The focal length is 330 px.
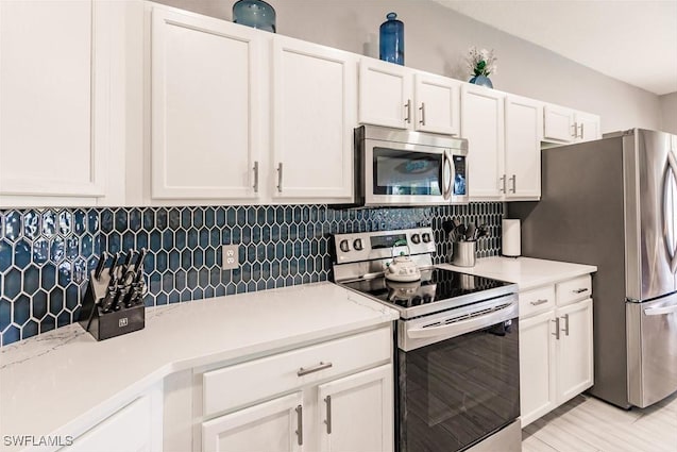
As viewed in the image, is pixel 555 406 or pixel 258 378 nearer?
pixel 258 378

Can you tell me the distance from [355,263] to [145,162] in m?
1.21

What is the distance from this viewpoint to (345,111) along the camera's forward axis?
5.38 feet

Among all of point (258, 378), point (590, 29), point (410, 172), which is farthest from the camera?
point (590, 29)

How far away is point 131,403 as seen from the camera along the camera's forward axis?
871mm

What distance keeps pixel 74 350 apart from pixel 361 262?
1.38 metres

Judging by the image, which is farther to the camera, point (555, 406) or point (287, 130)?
point (555, 406)

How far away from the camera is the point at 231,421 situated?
106 cm

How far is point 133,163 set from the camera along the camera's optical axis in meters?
1.20

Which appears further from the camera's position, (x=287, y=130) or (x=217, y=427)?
(x=287, y=130)

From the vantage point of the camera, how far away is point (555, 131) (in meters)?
2.56

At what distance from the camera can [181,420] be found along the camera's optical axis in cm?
101

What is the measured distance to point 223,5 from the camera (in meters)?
1.69

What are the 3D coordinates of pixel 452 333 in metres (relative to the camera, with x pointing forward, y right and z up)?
(1.49, 0.52, -0.49)

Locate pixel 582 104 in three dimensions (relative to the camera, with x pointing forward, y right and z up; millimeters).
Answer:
(3472, 2600, 1288)

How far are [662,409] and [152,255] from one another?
10.9ft

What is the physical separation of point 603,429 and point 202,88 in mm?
2903

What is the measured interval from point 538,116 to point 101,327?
292cm

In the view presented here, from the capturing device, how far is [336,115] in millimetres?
1617

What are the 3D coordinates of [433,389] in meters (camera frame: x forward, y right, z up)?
(1.43, 0.41, -0.72)

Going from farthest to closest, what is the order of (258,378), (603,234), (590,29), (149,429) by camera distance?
(590,29) > (603,234) > (258,378) > (149,429)

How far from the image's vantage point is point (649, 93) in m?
4.32

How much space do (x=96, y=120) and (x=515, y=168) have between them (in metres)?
2.44
